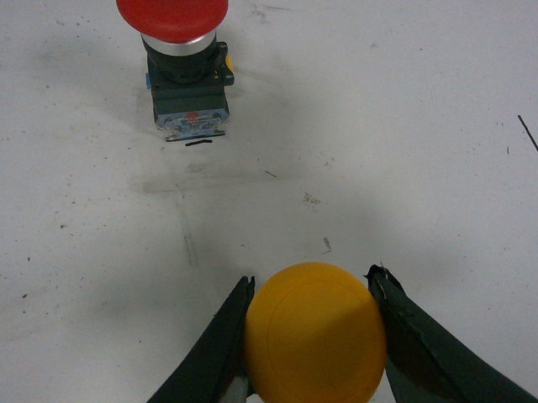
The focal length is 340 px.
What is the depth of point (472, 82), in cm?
22.3
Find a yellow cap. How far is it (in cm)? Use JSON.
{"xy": [316, 343], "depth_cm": 7.6}
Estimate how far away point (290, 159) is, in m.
0.18
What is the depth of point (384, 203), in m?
0.18
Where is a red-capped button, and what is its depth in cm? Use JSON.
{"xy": [174, 21], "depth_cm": 11.5}
